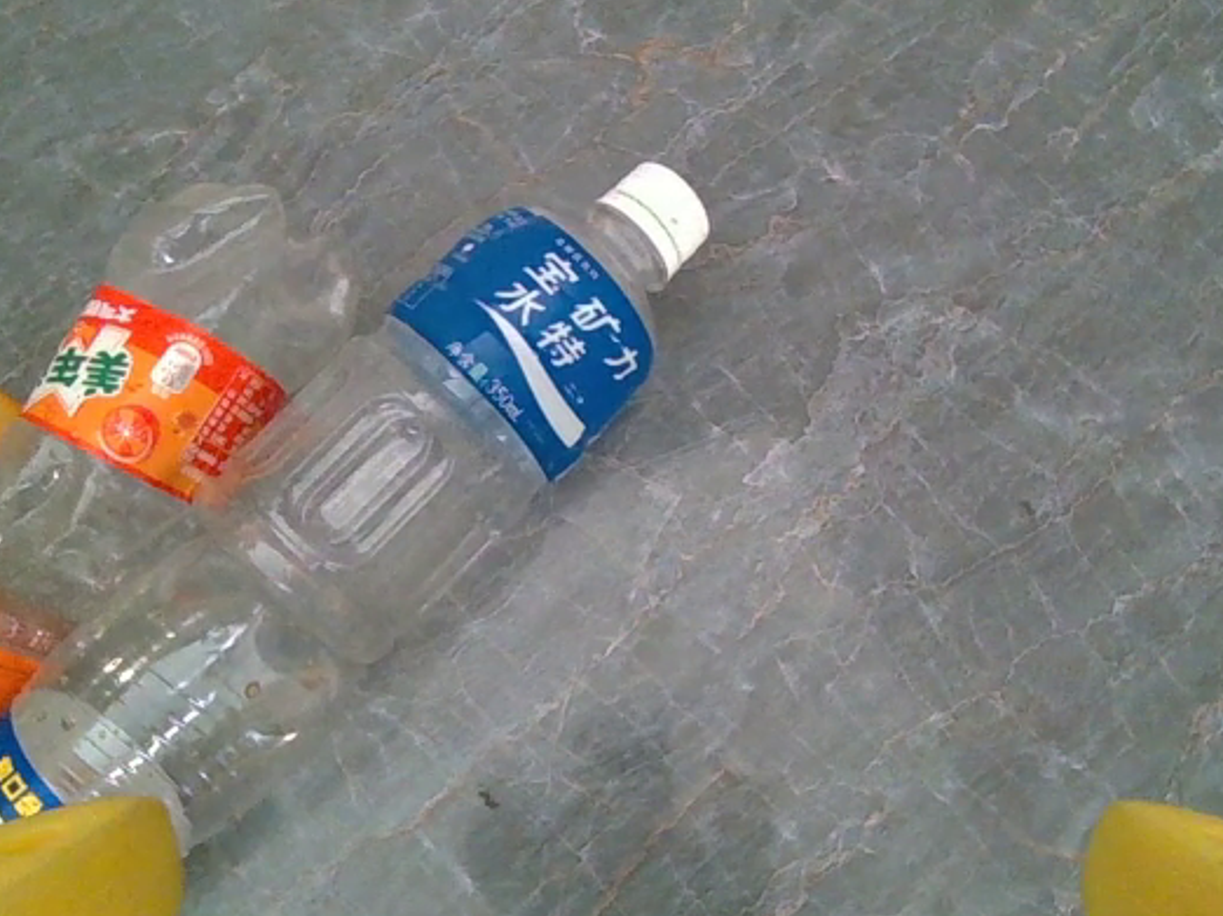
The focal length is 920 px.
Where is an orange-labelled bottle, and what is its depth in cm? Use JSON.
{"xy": [141, 392], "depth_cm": 23.2}
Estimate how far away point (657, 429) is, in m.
0.291
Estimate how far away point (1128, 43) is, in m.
0.332
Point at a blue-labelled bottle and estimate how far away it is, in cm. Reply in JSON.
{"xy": [460, 413], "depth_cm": 23.2}
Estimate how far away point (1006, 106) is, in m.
0.324
